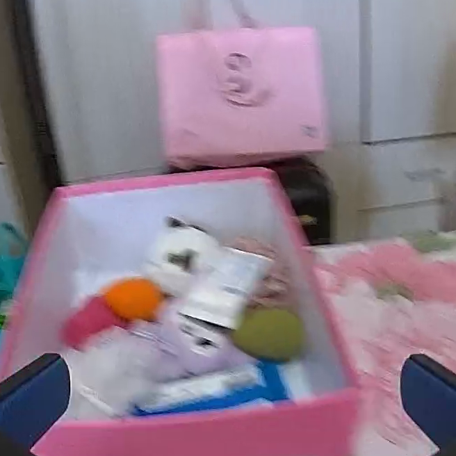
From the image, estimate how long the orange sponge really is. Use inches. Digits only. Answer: 2.0
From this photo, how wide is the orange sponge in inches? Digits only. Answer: 1.4
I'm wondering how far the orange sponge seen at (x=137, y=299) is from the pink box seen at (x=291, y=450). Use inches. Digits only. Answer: 8.0
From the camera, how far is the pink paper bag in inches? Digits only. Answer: 38.6
